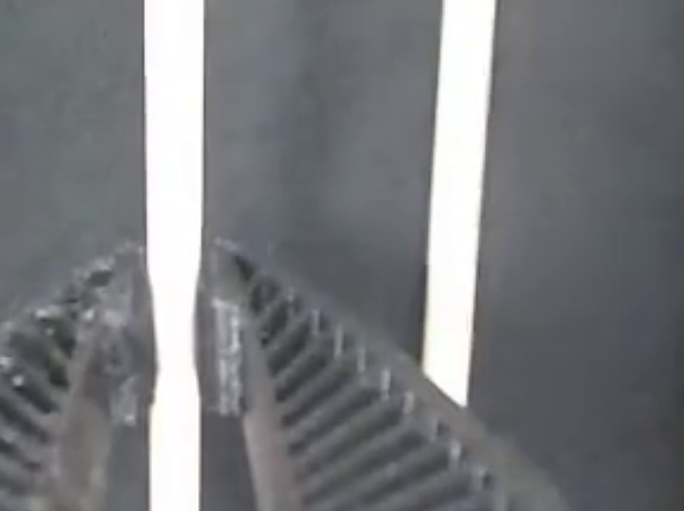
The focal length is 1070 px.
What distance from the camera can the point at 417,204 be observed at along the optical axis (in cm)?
14.9

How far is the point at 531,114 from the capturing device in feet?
0.491

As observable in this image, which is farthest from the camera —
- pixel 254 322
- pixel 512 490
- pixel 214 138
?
pixel 214 138

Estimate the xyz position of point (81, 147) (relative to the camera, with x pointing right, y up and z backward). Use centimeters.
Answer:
(-3.4, 1.4, -13.8)

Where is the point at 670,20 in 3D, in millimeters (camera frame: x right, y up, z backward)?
(45, 33, -150)

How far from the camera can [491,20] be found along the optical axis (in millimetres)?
145

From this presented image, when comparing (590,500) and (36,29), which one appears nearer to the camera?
(36,29)

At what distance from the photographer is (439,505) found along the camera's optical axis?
0.310 feet

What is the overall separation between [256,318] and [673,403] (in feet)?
0.239

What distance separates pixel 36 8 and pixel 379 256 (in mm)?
57

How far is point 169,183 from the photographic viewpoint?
142 mm

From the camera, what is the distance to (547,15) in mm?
147

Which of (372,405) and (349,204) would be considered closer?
(372,405)

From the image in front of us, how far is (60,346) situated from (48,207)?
37 mm

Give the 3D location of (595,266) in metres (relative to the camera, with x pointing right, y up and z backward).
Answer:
(0.035, -0.001, -0.157)

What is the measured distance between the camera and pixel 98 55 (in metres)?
0.136

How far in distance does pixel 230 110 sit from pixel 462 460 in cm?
6.2

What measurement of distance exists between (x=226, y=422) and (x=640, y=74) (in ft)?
0.244

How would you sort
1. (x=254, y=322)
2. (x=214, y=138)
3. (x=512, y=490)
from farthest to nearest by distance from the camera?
(x=214, y=138) → (x=254, y=322) → (x=512, y=490)

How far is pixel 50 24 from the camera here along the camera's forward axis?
0.134 meters

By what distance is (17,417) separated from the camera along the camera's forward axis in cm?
9.7

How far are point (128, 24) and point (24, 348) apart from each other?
50 mm

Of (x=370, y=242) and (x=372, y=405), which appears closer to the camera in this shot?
(x=372, y=405)
